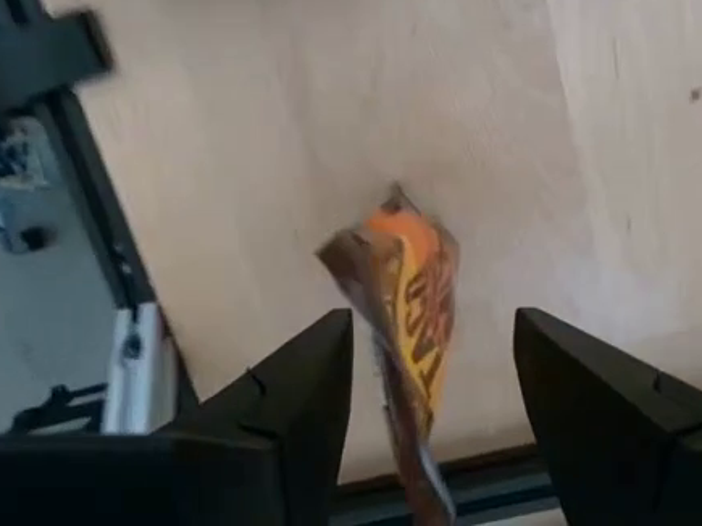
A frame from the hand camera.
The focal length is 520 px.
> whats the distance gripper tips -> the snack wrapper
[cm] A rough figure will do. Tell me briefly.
Measured from the fingertips, the snack wrapper is 4cm away.
